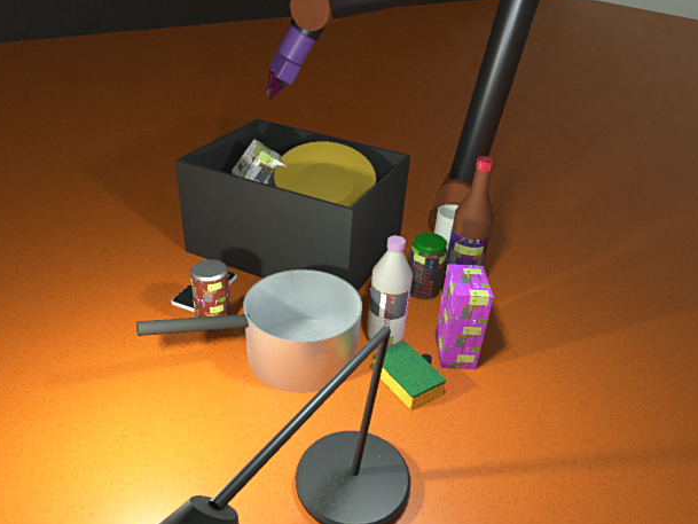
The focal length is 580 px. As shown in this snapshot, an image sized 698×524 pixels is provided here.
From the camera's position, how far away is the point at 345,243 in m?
1.083

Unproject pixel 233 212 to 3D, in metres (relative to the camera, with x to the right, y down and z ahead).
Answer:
(-0.235, -0.100, 1.171)

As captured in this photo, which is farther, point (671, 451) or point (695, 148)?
point (695, 148)

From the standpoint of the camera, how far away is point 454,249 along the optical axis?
114.8 centimetres

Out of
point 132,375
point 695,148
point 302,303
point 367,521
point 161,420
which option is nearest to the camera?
point 367,521

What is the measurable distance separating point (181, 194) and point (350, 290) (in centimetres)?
44.2

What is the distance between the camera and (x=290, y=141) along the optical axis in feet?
4.534

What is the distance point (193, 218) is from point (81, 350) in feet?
1.173

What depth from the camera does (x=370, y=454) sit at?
84.0 cm

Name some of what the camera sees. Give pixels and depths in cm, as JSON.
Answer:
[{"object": "pot", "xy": [292, 318], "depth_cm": 110.9}, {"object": "jar", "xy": [428, 265], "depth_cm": 114.2}, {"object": "bottle", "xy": [390, 292], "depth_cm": 98.5}, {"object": "box", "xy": [463, 315], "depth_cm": 96.1}]

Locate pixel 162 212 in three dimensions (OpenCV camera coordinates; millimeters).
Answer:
(-464, -123, 1433)

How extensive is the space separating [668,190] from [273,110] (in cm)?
134.1

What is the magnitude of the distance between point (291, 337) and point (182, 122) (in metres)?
1.176

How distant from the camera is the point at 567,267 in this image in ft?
4.371

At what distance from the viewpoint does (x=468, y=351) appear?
100.5 cm

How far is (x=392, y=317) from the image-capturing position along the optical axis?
1.014 m

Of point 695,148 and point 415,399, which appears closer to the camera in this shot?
point 415,399

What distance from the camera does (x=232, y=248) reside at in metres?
1.222
